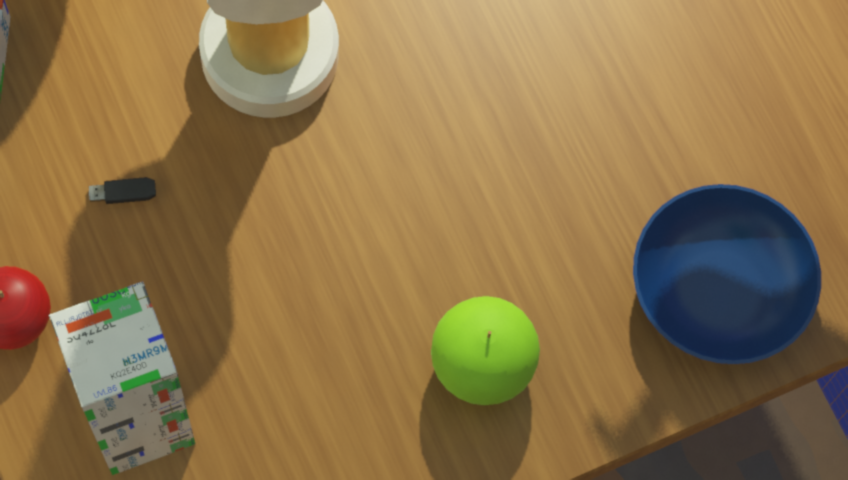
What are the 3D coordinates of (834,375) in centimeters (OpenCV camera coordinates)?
(46.2, 15.2, 234.3)

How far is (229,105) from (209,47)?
4.9 cm

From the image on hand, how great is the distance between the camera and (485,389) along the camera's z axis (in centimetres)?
151.9

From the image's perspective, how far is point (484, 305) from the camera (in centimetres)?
152.9

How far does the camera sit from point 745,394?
5.200 ft

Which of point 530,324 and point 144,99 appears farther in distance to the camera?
point 144,99

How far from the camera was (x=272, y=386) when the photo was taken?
1.572m

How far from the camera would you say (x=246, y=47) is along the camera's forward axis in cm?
158.0

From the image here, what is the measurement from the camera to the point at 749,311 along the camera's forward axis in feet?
5.259

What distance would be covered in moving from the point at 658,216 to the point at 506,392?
0.617ft

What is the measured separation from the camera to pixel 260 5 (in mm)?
1472

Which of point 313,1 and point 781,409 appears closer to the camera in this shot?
point 313,1

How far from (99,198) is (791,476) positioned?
3.461ft

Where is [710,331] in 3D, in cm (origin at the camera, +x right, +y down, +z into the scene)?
(21.9, 7.0, 159.6)

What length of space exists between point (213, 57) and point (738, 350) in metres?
0.463

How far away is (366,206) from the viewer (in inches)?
63.90

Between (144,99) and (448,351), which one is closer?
(448,351)

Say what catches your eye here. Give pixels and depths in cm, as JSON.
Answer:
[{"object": "bowl", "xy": [727, 274], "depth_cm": 161.2}, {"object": "box", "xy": [124, 377], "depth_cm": 136.5}]
